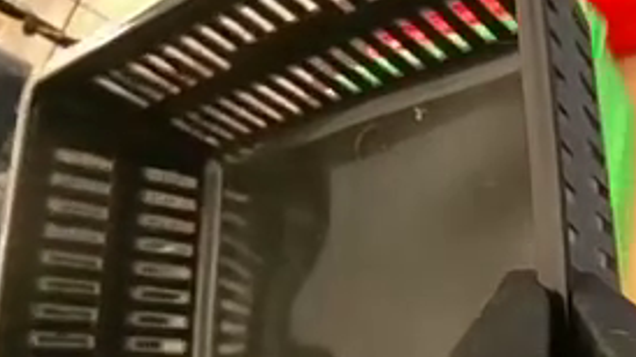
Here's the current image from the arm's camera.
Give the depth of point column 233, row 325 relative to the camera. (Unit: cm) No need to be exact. Looks like 22cm.
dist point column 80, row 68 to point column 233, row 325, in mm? That's roughly 81mm.
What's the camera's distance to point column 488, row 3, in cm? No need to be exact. Estimated at 17cm.
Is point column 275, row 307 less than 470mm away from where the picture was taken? yes
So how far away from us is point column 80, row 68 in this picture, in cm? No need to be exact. Estimated at 22cm.
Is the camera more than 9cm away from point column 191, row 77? yes
